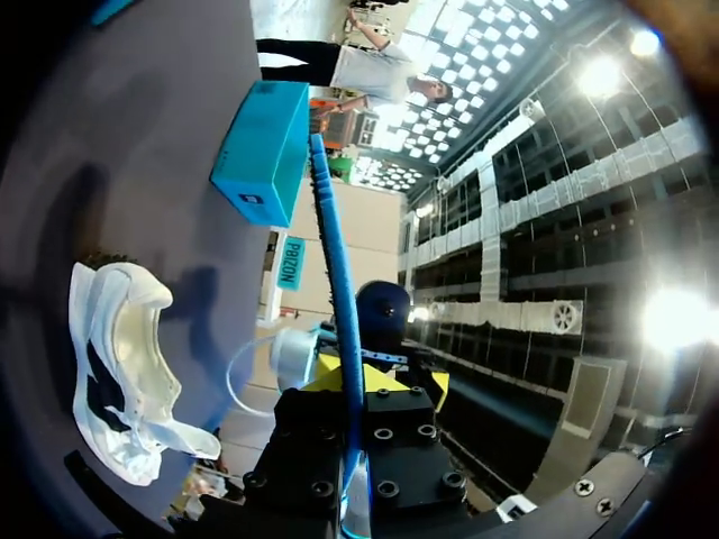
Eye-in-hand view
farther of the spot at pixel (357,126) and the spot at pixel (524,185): The spot at pixel (524,185).
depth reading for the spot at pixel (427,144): 5.98 m.
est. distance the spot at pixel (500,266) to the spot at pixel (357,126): 3.87 m.
